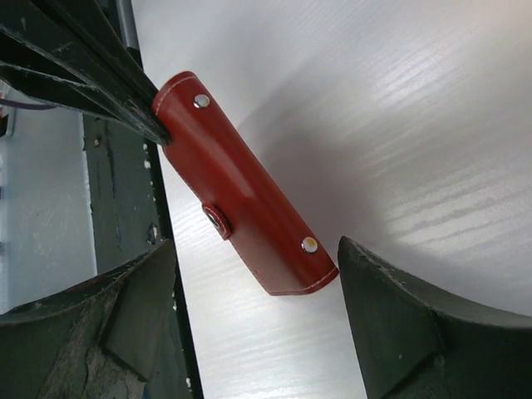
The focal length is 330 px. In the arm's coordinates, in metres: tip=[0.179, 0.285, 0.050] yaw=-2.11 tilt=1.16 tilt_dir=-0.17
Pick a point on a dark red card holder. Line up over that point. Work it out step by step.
Dark red card holder: pixel (246, 207)
Spot straight below the gripper: (257, 246)
Error right in the picture ≈ 0.007 m (measured in the arm's xy plane; from this camera angle, the point appears left of the landing spot)
Error up in the picture ≈ 0.015 m
Picture right, in the arm's axes = (cos(yaw), sin(yaw)) = (cos(-2.11), sin(-2.11)) = (-0.513, -0.858)
Picture up, in the arm's axes = (-sin(yaw), cos(yaw)) = (0.858, -0.513)
Move = error right × picture right + error up × picture up = 0.007 × (-0.513, -0.858) + 0.015 × (0.858, -0.513) = (0.009, -0.014) m
Goal = tip + move = (0.179, 0.285) + (0.009, -0.014) = (0.188, 0.271) m
Distance to move = √(0.009² + (-0.014)²) = 0.017 m
Lined up before the move (within 0.02 m)? 0.017 < 0.02, so yes
